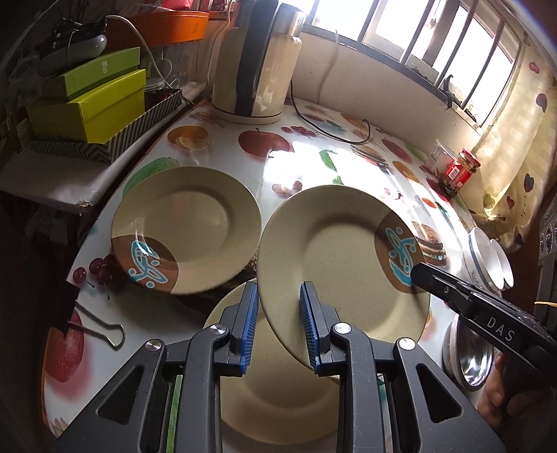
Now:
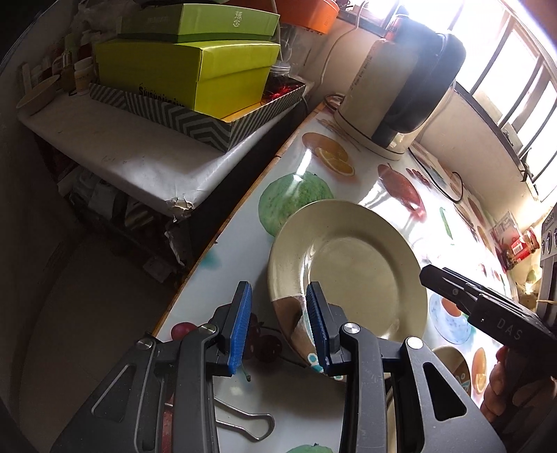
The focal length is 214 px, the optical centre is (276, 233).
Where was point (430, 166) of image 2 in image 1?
[325, 120]
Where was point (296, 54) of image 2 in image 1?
[179, 66]
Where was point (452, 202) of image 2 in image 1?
[349, 144]
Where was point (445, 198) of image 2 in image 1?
[336, 142]
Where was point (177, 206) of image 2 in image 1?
[80, 205]
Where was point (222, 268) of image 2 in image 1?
[99, 233]
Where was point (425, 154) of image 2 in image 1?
[322, 112]
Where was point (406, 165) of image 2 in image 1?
[283, 125]
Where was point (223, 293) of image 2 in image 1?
[99, 247]
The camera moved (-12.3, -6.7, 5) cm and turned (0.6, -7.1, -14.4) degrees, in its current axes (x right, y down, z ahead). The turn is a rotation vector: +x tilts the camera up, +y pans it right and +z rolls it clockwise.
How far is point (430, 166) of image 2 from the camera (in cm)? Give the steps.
Same point in image 1: (325, 120)
Lens distortion: too large to triangulate
Depth by eye ≈ 37.9 cm
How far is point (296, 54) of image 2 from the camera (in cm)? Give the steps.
Same point in image 1: (179, 66)
Lens distortion: too large to triangulate
Depth by eye ≈ 33.5 cm
